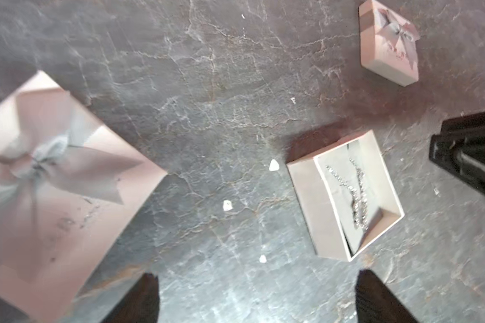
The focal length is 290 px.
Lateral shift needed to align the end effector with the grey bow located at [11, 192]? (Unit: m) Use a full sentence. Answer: Taken left-right from the claw, the grey bow located at [11, 192] is located 0.097 m left.
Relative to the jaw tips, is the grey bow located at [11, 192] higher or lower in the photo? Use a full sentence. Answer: The grey bow located at [11, 192] is higher in the photo.
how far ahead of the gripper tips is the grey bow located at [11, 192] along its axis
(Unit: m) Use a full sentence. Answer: The fingertips would draw even with the grey bow located at [11, 192] after a forward move of 0.027 m.
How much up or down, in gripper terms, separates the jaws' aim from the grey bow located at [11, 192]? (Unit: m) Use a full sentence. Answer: The vertical component of the grey bow located at [11, 192]'s offset from the gripper axis, in the wrist image, is 0.015 m up.
